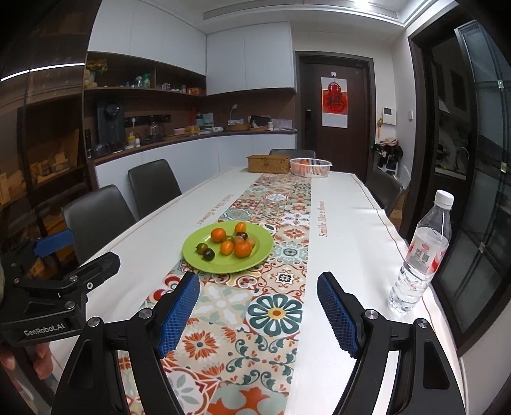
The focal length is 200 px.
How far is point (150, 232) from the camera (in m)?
0.568
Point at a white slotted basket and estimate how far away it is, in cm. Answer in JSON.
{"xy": [310, 168], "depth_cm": 108.2}
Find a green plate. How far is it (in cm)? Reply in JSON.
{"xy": [255, 255], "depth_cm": 43.6}
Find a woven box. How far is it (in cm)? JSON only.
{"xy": [268, 163], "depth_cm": 118.0}
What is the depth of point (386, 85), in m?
1.583
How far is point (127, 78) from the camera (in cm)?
108.8
